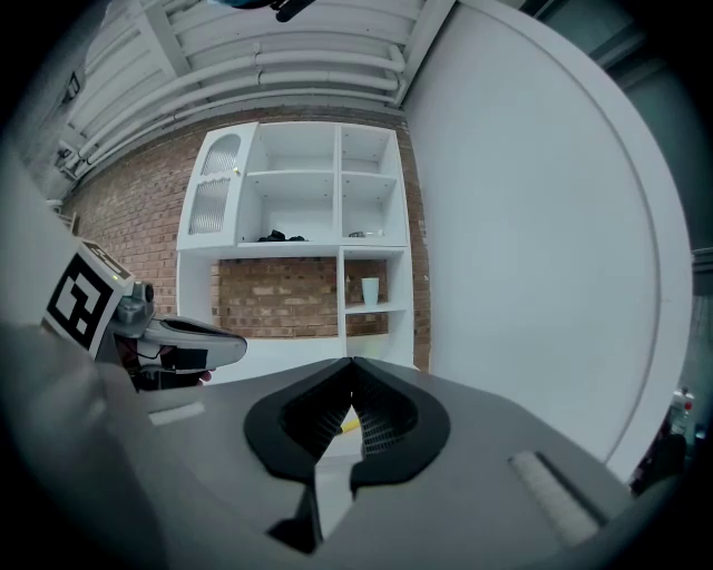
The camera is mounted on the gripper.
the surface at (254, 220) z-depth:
721mm
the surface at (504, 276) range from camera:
535mm
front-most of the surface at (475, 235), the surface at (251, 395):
The surface at (251, 395)
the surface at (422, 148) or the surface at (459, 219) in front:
The surface at (459, 219)
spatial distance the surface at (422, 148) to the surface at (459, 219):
664mm
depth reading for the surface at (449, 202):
811mm
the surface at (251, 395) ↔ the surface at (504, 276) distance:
787mm
